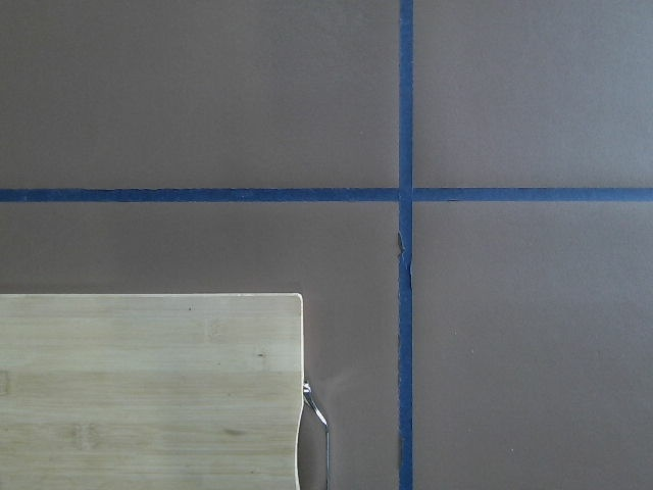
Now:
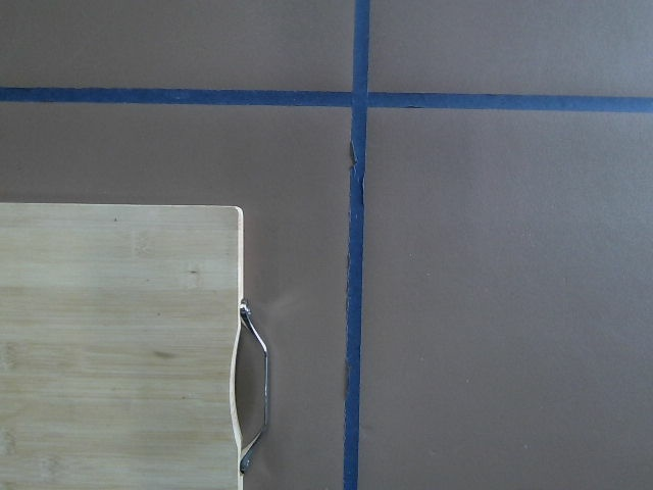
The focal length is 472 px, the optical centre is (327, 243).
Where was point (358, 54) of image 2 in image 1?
[403, 155]
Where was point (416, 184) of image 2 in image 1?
[459, 269]
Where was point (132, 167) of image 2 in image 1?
[202, 259]
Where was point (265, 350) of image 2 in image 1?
[326, 425]
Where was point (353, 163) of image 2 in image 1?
[401, 252]
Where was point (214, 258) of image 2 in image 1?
[279, 342]
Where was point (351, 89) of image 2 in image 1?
[397, 185]
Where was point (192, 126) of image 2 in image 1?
[256, 221]
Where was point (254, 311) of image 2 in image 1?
[314, 389]
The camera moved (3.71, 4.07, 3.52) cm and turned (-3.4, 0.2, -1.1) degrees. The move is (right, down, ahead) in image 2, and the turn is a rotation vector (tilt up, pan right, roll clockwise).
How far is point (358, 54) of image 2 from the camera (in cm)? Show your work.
Match in image 1: (403, 155)
Lens distortion: small
Corrected for the turn = (403, 155) rotated by (3.4, -0.2, 1.1) degrees = (404, 127)
Shift in y = 127 − 54 = 73 px
Pixels from centre = 127 − 243 = -116 px
Depth = (focal length × move down − pixels from centre × move ahead) ÷ shift = (472 × 4.07 − (-116) × 3.52) ÷ 73 = (1921.04 − (-408.32)) ÷ 73 = 2329.36 ÷ 73 = 31.9 cm
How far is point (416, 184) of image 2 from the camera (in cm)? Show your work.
Match in image 1: (459, 269)
Lens distortion: small
Corrected for the turn = (459, 269) rotated by (3.4, -0.2, 1.1) degrees = (457, 243)
Shift in y = 243 − 184 = 59 px
Pixels from centre = 243 − 243 = 0 px
Depth = (focal length × move down − pixels from centre × move ahead) ÷ shift = (472 × 4.07 − 0 × 3.52) ÷ 59 = (1921.04 − 0) ÷ 59 = 1921.04 ÷ 59 = 32.6 cm
